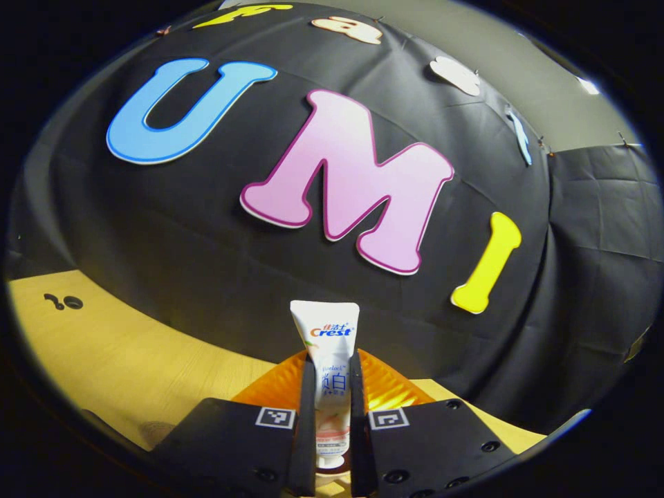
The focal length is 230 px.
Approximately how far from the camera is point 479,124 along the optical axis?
435 millimetres

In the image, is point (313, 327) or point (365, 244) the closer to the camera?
point (313, 327)

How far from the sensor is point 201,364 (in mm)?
306

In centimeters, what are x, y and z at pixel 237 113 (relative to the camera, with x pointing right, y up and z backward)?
(-17.1, 28.0, -30.2)

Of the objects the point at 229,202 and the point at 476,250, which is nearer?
the point at 229,202

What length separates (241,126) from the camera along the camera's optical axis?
1.015 ft

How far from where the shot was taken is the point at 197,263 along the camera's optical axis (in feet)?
1.117

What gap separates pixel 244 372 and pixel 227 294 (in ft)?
0.592

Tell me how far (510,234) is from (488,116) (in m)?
0.436

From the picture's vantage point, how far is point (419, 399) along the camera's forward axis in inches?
2.81

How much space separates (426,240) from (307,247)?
0.793 ft

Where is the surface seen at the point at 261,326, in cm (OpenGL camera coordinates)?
(-13.7, -16.8, -38.7)

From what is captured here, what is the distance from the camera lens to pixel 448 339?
0.486 meters

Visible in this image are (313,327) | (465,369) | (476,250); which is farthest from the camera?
(465,369)

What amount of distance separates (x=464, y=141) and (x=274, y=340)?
0.688 m

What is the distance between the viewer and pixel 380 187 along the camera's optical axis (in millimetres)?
386

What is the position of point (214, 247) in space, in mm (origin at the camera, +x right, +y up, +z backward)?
(-201, 4, -341)

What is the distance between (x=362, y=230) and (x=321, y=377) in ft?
1.025

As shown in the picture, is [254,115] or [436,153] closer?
[254,115]

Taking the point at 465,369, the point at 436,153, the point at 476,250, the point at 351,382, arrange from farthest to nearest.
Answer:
the point at 465,369 → the point at 476,250 → the point at 436,153 → the point at 351,382

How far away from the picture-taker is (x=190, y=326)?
36.3cm

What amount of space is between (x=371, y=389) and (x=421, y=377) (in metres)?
0.587

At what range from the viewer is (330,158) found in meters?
0.356
